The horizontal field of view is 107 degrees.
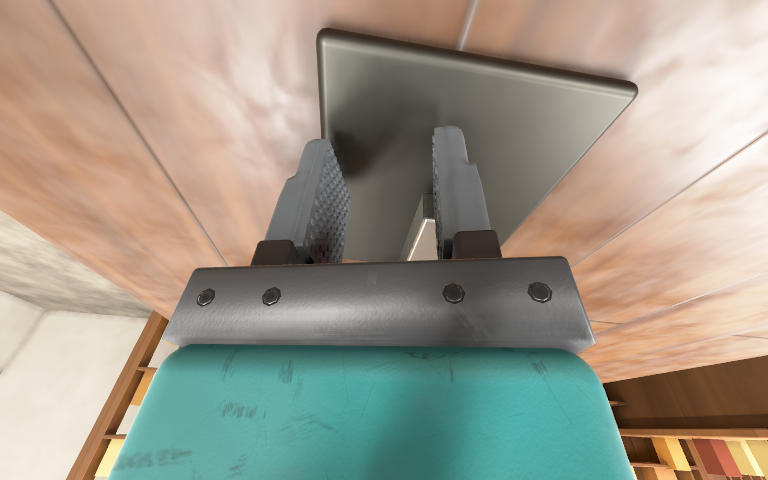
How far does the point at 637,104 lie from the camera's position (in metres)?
0.115

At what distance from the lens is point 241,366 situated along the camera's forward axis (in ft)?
0.198

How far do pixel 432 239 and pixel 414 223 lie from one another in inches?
0.58

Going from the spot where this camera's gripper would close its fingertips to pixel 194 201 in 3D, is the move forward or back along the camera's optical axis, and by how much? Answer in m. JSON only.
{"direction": "forward", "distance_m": 0.053}

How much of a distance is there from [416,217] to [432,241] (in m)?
0.015

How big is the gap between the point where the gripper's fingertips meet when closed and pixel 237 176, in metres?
0.090

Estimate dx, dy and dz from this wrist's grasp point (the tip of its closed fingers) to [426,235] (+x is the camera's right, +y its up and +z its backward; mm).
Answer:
(20, -30, -14)

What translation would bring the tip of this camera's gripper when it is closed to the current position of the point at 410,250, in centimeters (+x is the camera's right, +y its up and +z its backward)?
(1.3, -3.8, -2.9)

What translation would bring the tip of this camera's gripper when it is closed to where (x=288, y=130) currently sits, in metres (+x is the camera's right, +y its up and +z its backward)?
(-0.046, 0.019, -0.006)

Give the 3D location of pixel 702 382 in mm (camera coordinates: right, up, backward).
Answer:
(2341, -1047, -2097)

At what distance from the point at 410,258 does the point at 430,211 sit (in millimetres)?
37

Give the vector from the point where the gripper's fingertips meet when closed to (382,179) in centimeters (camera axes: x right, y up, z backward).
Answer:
(-0.2, -0.1, -1.8)

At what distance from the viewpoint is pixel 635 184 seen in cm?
15.1

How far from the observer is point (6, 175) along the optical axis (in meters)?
0.169

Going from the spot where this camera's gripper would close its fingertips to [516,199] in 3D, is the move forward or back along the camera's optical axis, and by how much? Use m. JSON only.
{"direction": "forward", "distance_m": 0.025}

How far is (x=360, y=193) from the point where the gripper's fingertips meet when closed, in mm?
31

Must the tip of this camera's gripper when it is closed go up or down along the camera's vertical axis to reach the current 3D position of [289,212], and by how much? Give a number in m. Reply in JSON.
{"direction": "down", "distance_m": 0.023}

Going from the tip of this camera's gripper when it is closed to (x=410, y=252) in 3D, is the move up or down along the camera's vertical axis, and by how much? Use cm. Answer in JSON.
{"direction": "down", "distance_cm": 3.9}

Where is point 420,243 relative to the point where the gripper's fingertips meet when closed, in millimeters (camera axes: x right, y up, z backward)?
(18, -34, -20)

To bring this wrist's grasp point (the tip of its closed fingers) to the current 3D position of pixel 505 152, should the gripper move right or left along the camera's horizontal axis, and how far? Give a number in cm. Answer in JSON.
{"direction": "right", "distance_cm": 5.3}
